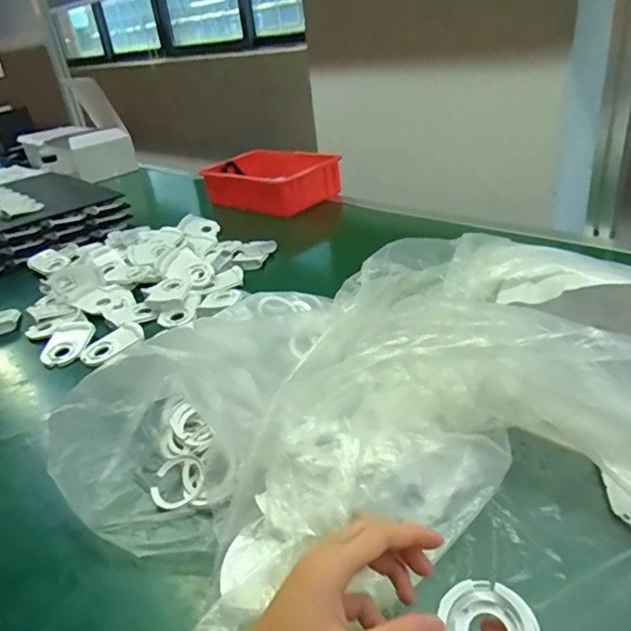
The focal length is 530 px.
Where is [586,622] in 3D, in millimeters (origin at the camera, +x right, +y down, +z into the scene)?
(173, 195, 337)

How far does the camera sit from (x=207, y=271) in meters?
0.896

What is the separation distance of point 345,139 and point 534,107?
0.653 metres

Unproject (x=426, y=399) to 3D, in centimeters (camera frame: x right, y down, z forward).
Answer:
(9.8, 7.4, 46.6)

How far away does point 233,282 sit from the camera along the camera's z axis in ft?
2.843

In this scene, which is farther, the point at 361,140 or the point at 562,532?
the point at 361,140

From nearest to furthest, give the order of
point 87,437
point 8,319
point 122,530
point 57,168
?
point 122,530 → point 87,437 → point 8,319 → point 57,168

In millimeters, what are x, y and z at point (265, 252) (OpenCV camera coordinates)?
(-92, -116, 968)

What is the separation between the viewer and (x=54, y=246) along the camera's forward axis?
3.670ft

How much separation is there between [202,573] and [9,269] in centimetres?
91.7

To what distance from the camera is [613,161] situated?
815 mm

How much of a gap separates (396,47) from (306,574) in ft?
6.477

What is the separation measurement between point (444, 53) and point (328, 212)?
1.121 m

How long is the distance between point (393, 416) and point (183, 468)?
7.90 inches

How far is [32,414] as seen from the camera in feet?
2.012

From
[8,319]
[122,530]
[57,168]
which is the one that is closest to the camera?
[122,530]

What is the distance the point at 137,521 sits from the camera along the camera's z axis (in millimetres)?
454

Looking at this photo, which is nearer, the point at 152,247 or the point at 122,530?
the point at 122,530

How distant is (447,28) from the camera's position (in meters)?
1.932

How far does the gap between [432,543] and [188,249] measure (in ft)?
2.347

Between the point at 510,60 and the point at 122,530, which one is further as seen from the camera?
the point at 510,60

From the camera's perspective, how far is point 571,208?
125.5cm

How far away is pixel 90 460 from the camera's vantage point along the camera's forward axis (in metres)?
0.493
